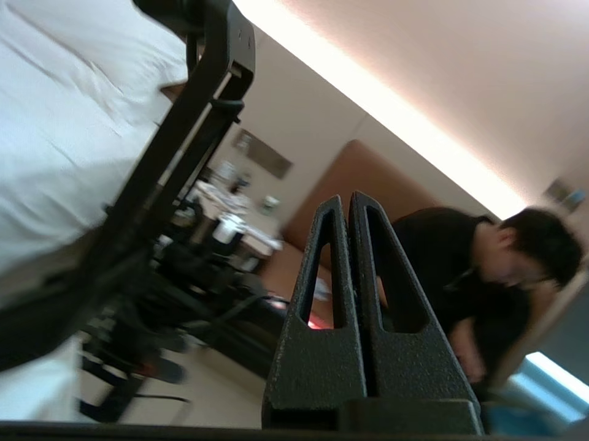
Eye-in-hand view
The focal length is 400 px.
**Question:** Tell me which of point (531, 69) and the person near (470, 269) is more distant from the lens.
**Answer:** Point (531, 69)

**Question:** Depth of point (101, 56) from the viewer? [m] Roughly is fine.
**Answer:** 1.3 m

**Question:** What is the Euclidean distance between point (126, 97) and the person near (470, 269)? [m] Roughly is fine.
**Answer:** 1.3 m

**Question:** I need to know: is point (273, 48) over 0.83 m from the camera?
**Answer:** Yes

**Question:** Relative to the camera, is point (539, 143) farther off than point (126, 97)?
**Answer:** Yes

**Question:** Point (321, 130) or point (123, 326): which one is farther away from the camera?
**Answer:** Point (321, 130)

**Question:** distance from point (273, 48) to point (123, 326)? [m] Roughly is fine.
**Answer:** 1.4 m

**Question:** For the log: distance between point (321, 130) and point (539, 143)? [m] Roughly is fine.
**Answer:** 1.0 m

